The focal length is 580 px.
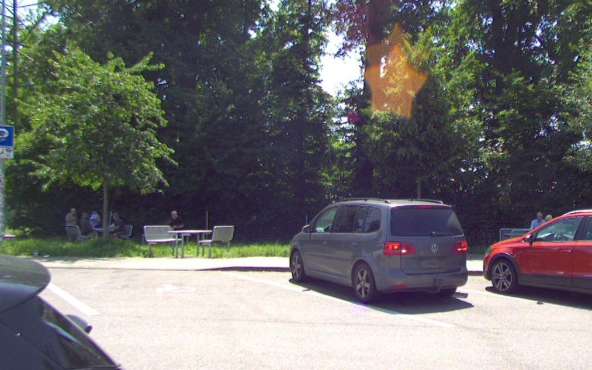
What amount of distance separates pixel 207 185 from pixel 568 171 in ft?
53.6

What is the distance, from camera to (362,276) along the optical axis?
30.1ft

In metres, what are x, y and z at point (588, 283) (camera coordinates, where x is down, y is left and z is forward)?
(1.46, -4.49, 8.48)

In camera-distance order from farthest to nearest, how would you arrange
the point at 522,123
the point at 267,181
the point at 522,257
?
the point at 267,181, the point at 522,123, the point at 522,257

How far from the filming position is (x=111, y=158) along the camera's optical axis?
18319mm

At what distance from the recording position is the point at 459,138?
57.4 ft

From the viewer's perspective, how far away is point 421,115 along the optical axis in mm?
17629

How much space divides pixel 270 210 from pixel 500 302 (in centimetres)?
1971

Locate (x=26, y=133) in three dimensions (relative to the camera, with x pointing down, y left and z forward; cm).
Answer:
(-257, 1401, 3199)

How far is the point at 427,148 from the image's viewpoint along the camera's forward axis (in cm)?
1808

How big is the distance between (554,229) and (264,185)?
79.2 feet

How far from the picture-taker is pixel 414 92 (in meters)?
17.9

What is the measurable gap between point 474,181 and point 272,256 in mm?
12117

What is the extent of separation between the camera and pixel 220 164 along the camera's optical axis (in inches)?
1060

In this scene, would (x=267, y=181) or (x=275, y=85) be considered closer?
(x=275, y=85)

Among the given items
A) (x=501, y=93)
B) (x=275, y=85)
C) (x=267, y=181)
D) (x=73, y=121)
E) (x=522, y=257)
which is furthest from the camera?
(x=267, y=181)

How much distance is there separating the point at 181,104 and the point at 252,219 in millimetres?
6562

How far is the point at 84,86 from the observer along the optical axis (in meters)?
19.4

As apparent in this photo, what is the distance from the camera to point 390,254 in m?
8.54

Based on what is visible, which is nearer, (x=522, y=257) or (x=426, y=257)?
(x=426, y=257)

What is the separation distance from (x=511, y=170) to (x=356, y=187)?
687cm

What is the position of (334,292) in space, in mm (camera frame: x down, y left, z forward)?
(1799, -676, 9989)

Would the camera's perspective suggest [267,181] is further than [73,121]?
Yes
